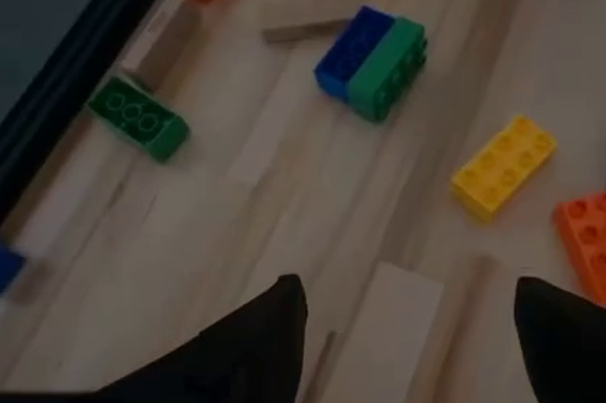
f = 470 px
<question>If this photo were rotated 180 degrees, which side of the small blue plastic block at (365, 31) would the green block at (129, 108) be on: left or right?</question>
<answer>right</answer>
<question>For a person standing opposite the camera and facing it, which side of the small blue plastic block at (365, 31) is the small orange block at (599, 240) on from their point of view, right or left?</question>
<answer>left</answer>
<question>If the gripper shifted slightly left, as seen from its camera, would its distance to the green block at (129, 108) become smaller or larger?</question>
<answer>smaller</answer>
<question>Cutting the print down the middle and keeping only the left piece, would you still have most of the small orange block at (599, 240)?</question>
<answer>no</answer>
